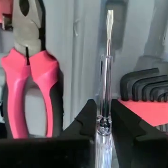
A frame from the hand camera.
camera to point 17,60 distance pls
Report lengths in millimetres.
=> Somewhere near 115 mm.
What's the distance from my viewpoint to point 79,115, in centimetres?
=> The depth is 8.0 cm.
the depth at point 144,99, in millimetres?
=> Approximately 112 mm.
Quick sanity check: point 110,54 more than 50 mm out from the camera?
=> Yep.
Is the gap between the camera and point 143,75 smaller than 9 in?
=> Yep.
